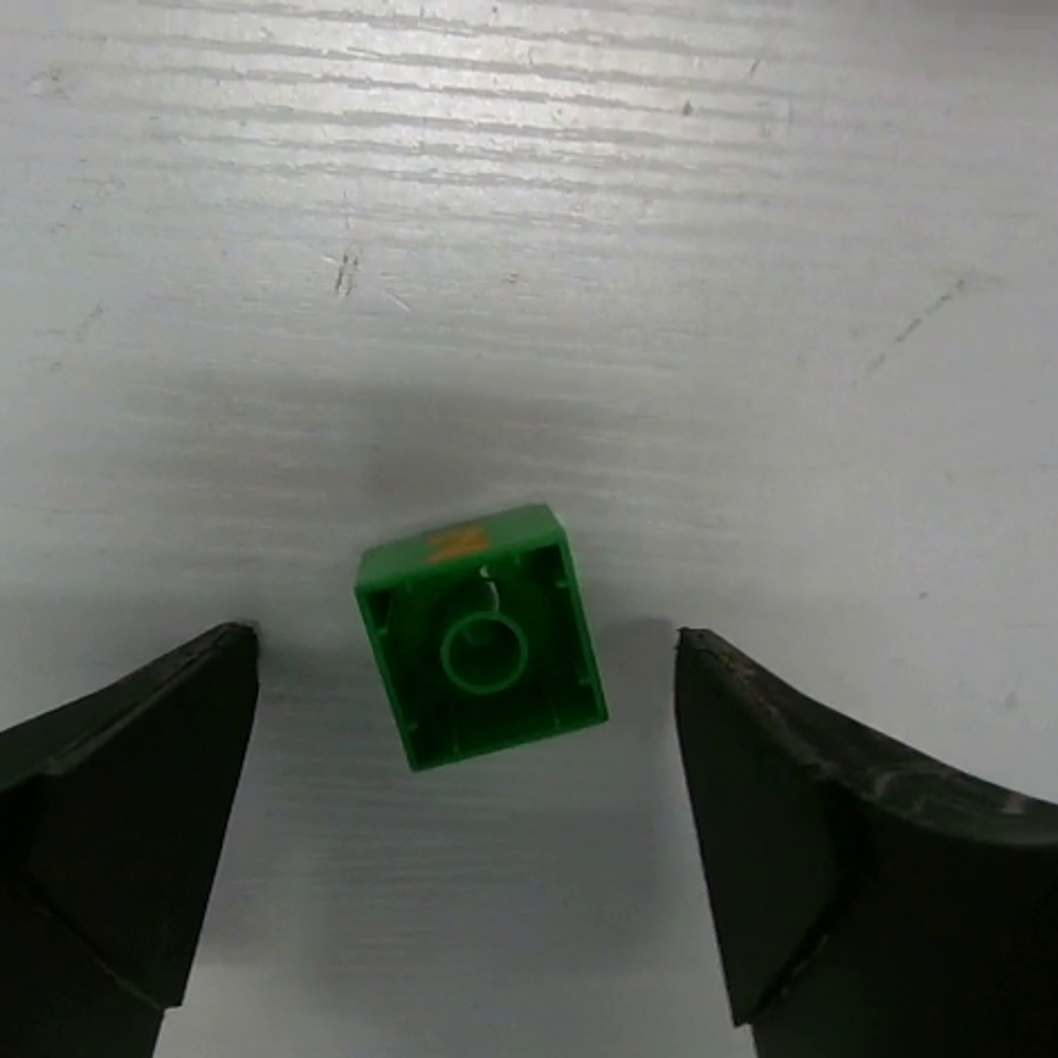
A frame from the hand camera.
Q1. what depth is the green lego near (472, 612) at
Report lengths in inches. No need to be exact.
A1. 5 inches

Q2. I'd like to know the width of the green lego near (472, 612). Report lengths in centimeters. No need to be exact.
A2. 3 centimeters

